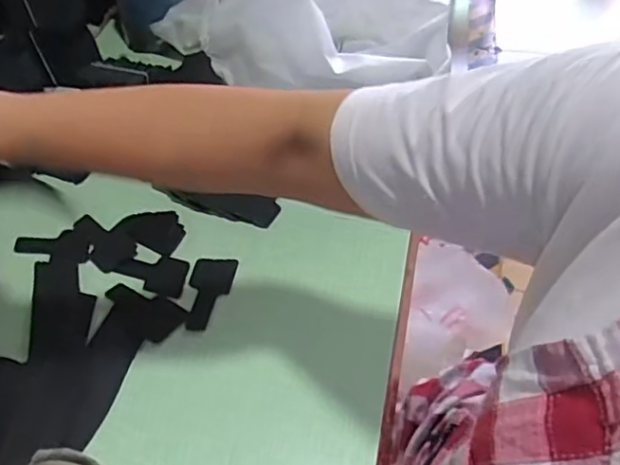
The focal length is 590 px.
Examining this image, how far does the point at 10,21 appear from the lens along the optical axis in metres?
0.722

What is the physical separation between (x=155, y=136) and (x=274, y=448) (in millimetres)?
288

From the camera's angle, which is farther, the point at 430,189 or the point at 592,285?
the point at 430,189

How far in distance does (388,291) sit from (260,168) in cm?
26.3

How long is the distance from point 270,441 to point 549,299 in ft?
1.050

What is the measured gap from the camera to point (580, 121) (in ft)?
0.827

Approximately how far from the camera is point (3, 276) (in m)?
0.620

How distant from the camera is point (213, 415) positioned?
20.72 inches

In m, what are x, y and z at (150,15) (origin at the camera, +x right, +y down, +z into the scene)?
(-0.227, -0.308, 0.809)

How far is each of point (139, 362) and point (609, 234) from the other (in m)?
0.437

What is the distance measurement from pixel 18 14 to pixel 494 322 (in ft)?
3.099

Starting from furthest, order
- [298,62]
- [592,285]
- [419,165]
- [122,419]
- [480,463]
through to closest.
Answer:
[298,62]
[122,419]
[419,165]
[480,463]
[592,285]

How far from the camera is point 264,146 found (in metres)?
0.384

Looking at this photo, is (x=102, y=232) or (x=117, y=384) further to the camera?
(x=102, y=232)

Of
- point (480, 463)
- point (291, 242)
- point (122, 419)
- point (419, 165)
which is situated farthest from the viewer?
point (291, 242)

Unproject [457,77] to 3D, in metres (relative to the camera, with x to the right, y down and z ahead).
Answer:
(0.079, -0.084, 0.321)

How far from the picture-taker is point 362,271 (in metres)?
0.622

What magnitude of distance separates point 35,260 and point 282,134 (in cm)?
38.6

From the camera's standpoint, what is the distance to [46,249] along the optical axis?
0.639 metres

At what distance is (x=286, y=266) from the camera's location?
2.066 feet

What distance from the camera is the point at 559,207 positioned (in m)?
0.269

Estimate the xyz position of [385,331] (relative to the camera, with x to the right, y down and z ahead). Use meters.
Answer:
(0.071, 0.095, 0.579)

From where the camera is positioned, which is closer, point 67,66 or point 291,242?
point 291,242
